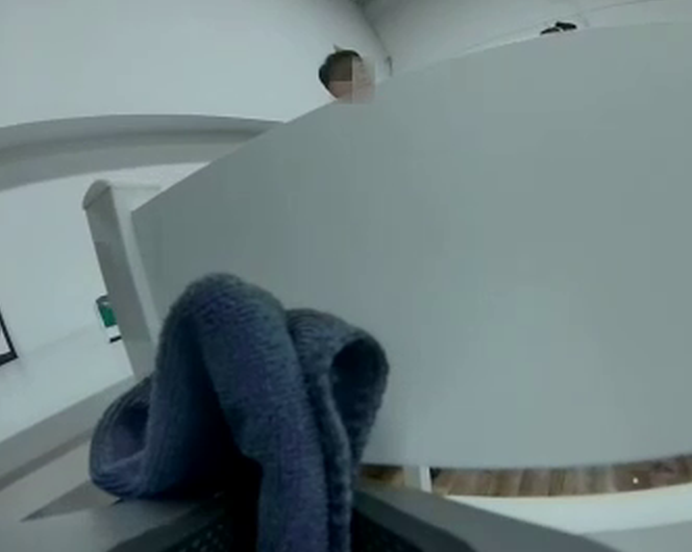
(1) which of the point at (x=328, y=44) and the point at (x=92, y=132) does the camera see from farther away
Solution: the point at (x=328, y=44)
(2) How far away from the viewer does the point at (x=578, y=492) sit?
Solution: 65.5 centimetres
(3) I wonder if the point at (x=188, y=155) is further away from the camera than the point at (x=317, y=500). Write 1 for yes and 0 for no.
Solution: 1
